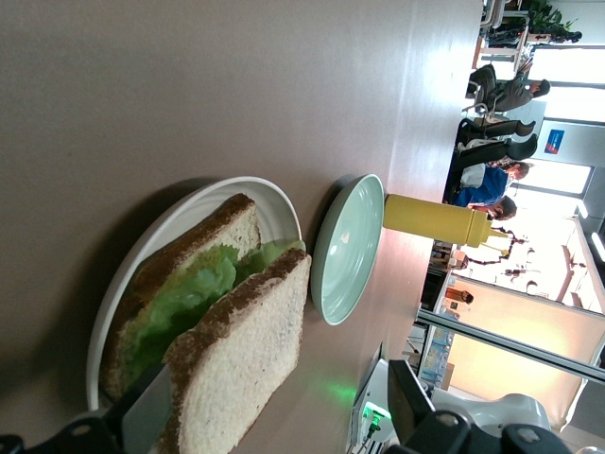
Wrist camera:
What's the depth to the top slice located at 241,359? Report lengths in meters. approx. 0.214m
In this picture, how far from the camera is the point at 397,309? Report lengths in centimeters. approx. 105.7cm
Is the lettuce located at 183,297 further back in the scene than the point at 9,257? yes
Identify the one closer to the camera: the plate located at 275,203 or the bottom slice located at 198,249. the bottom slice
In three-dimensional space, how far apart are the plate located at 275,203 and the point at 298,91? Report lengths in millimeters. approx. 105mm
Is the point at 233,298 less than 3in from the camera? no
